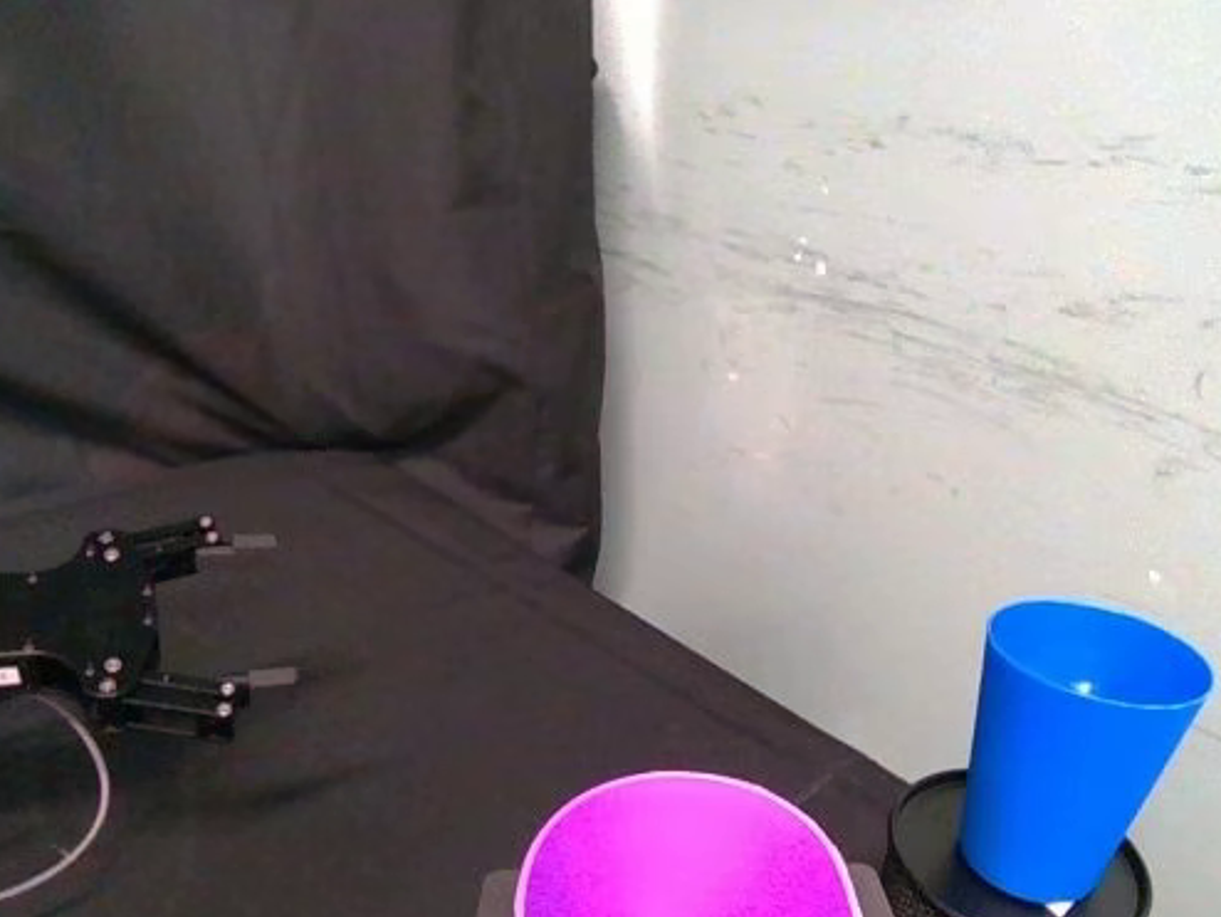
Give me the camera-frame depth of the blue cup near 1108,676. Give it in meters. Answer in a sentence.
In camera coordinates, the blue cup near 1108,676 has a depth of 0.314 m.
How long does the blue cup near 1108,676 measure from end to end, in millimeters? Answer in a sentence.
In the real world, the longest dimension of the blue cup near 1108,676 is about 95 mm.
